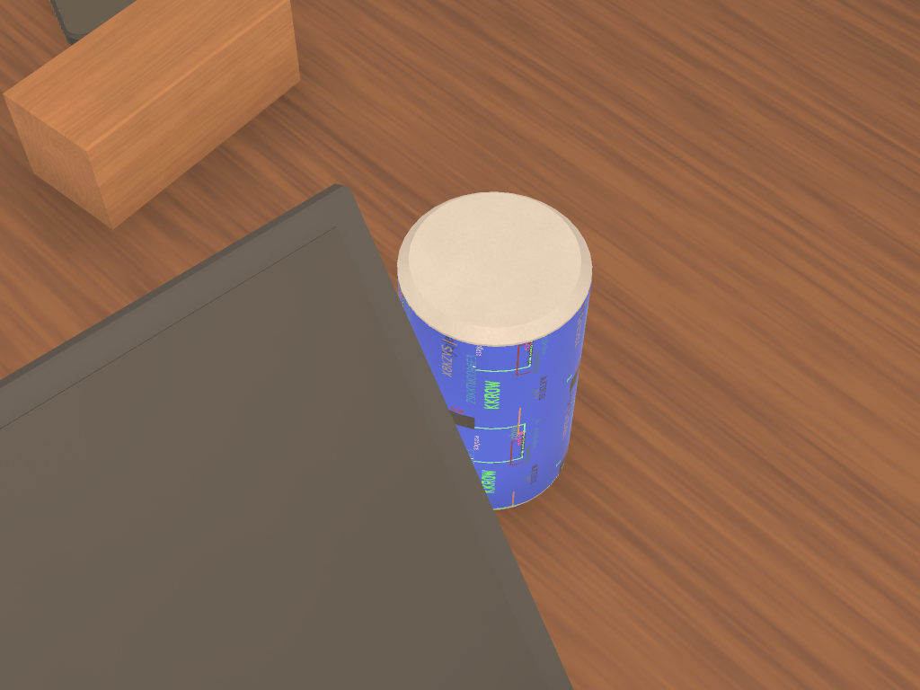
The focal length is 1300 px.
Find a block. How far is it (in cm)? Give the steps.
Location: (151, 97)
Edge pixels: (109, 20), (211, 150)
Apparent span = √((211 − 109)² + (150 − 20)²) = 165 px
Actual span ≈ 7.5 cm
Distance = focal length × actual span ÷ apparent span = 1300 × 7.5 ÷ 165 = 59.1 cm
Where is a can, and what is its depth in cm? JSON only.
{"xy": [501, 331], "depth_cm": 41.9}
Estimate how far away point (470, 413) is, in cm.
45.6
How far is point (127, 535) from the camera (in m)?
0.360
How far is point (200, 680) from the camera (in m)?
0.381
